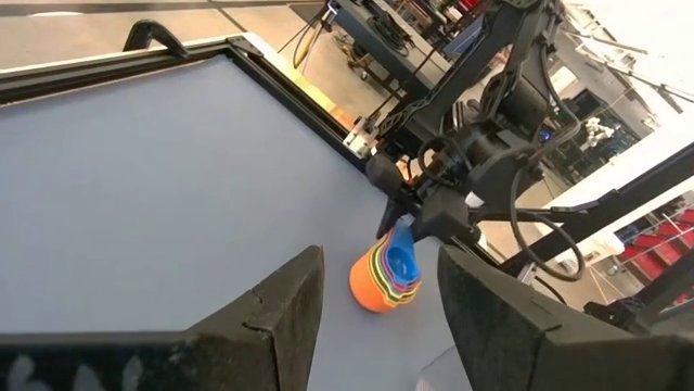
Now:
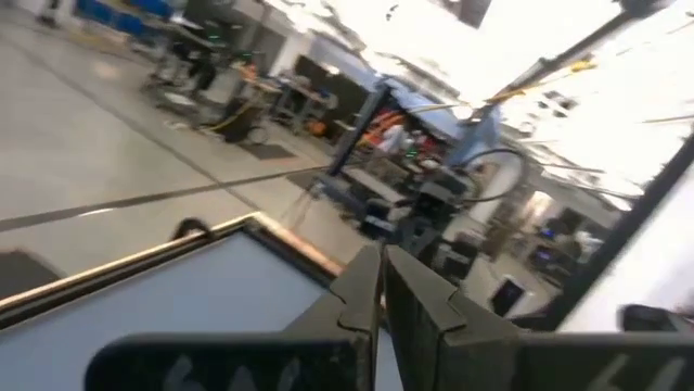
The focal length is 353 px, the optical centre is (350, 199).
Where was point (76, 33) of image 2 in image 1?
out of view
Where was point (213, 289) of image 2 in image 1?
[181, 127]
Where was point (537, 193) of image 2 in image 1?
[562, 69]
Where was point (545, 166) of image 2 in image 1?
[583, 38]
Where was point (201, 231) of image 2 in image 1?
[166, 45]
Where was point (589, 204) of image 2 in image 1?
[611, 89]
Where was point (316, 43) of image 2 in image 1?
out of view
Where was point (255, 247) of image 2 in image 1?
[242, 78]
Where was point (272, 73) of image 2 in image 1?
out of view
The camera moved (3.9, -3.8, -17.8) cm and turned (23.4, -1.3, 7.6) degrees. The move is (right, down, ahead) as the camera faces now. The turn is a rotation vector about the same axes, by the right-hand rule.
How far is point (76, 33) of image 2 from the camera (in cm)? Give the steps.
Match in image 1: out of view, so can't triangulate
Depth by eye ≈ 505.8 cm
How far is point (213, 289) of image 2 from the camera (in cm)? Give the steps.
Match in image 1: (181, 127)
Lens distortion: small
With the camera's turn undone = (181, 127) rotated by (-23.4, 1.3, -7.6) degrees = (190, 296)
Shift in x = 190 - 213 = -23 px
Pixels from centre = 190 - 350 = -160 px
Depth = (focal length * move right - pixels from centre * move ahead) / shift = (353 * 3.9 - (-160) * (-17.8)) / (-23) = (1376.7 - 2848) / (-23) = -1471.3 / (-23) = 64.0 cm
